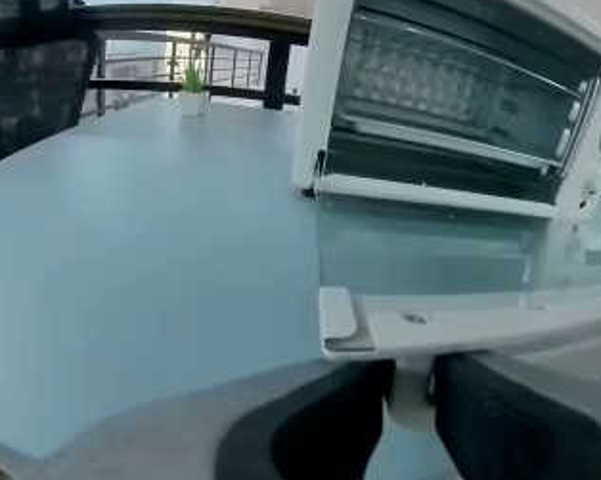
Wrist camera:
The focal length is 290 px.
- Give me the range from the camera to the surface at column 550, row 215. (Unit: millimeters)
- 286mm
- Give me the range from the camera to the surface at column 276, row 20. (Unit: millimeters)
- 690mm
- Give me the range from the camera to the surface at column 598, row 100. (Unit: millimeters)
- 195mm
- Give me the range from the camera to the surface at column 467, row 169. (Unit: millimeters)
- 291mm
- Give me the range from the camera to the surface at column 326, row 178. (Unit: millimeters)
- 279mm
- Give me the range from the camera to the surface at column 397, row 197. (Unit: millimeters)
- 281mm
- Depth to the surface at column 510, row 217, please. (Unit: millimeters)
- 297mm
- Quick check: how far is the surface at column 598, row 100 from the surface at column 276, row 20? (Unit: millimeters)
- 789mm
